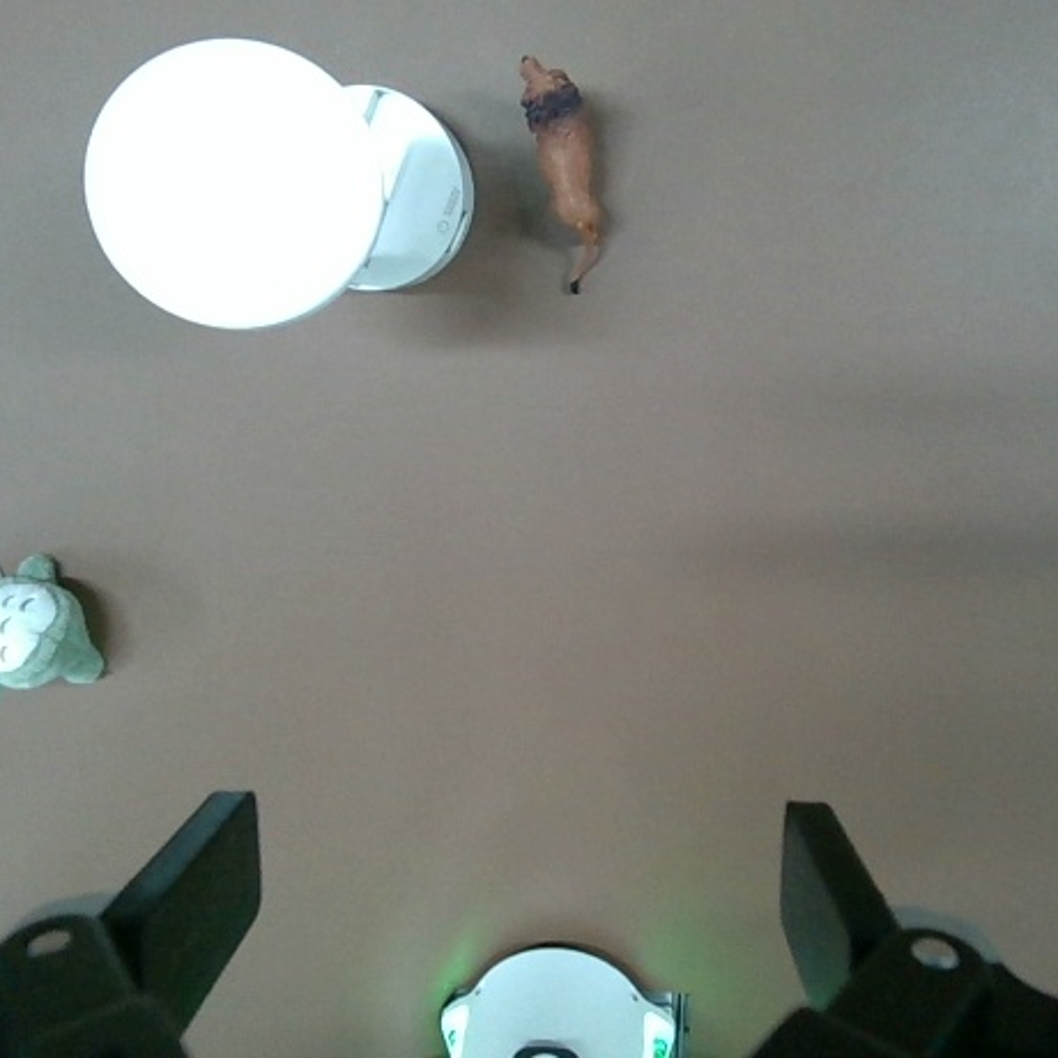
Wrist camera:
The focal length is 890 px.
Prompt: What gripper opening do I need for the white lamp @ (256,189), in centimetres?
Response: about 10.9 cm

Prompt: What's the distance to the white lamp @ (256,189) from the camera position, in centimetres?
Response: about 35.2 cm

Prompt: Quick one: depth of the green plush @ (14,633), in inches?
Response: about 23.4 in

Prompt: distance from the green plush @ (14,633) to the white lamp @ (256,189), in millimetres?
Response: about 406 mm

